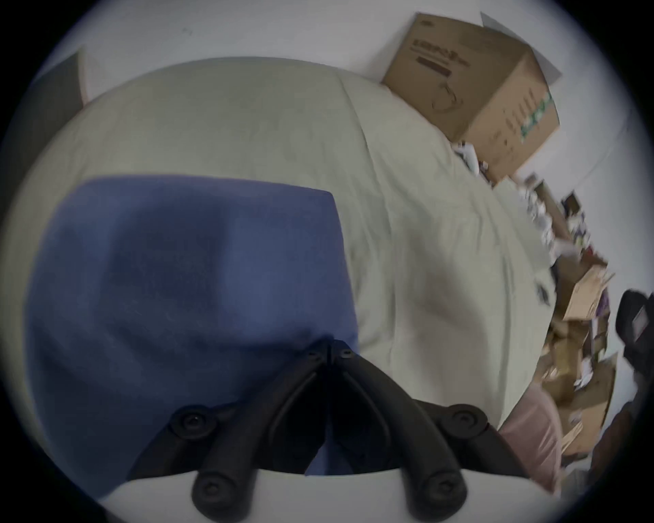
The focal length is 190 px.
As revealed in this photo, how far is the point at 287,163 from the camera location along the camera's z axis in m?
0.143

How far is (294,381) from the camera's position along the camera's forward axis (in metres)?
0.068

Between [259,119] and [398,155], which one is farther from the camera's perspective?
[398,155]

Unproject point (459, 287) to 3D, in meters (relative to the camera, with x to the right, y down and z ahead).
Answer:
(0.118, 0.022, 0.146)

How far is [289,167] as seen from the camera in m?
0.141

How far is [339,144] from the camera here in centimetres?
17.7

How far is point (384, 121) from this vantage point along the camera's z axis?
0.834 feet

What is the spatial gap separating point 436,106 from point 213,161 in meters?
0.745

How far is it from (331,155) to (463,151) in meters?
0.444

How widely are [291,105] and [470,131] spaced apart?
0.566 meters

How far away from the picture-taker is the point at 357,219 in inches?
5.37

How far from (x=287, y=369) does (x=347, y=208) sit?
0.367ft

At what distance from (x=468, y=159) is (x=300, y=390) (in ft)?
1.774

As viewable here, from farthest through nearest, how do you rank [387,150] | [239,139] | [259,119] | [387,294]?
[387,150]
[259,119]
[239,139]
[387,294]

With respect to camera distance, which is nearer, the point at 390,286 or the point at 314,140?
the point at 390,286

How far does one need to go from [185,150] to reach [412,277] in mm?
218

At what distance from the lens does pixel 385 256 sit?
130 millimetres

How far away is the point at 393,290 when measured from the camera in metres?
0.124

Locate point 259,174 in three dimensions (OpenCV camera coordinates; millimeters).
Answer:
(-51, -65, 130)

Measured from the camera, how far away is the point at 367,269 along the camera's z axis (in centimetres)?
12.3

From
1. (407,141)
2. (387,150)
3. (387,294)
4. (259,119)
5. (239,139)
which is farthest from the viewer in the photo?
(407,141)

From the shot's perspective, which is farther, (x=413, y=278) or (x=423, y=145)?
(x=423, y=145)

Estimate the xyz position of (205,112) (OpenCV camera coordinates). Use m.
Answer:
(-0.147, -0.180, 0.154)
